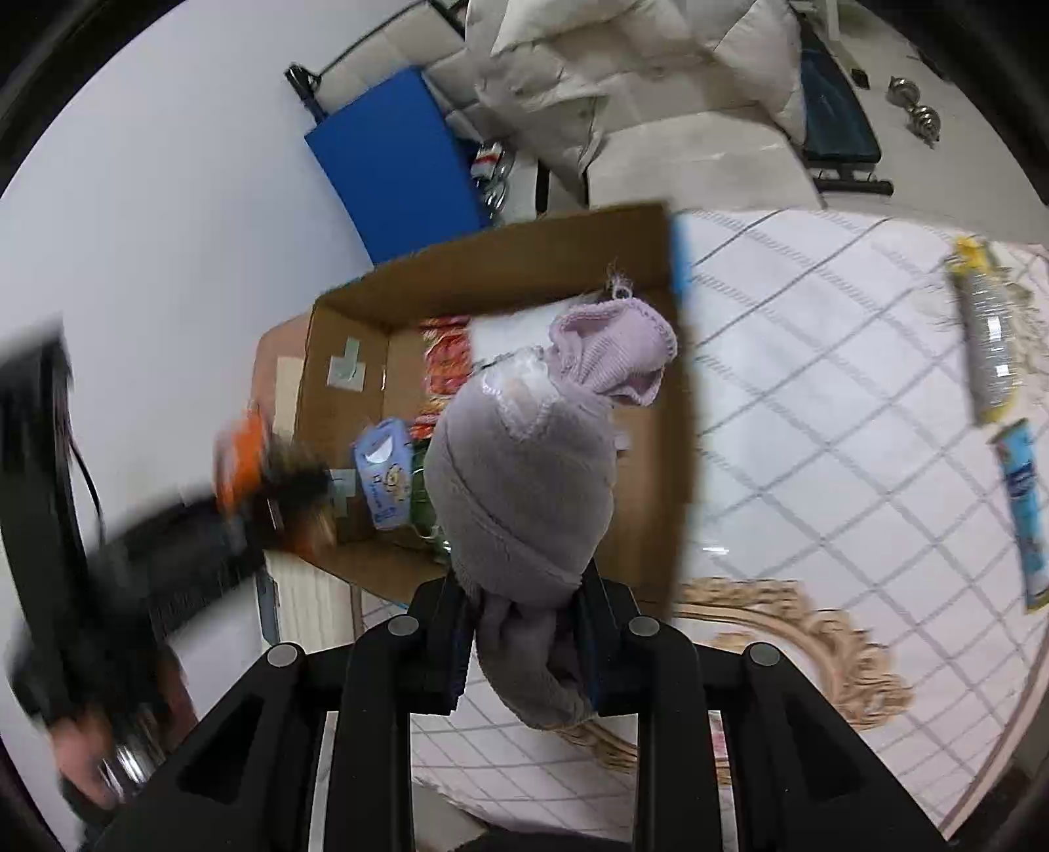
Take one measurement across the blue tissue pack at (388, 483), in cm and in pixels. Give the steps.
Actual size ~ 10.2 cm
Opposite edges: (377, 424), (397, 528)
Apparent size = sqrt((397 - 377)**2 + (528 - 424)**2) = 106 px
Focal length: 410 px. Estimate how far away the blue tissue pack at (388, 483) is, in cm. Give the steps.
Distance from the camera = focal length * actual size / apparent size = 410 * 10.2 / 106 = 39.5 cm
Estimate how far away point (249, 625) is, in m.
0.62
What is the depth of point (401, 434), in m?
0.36
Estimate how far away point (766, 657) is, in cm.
6.0
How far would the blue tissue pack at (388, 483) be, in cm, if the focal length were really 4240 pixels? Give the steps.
Distance from the camera = focal length * actual size / apparent size = 4240 * 10.2 / 106 = 408.0 cm
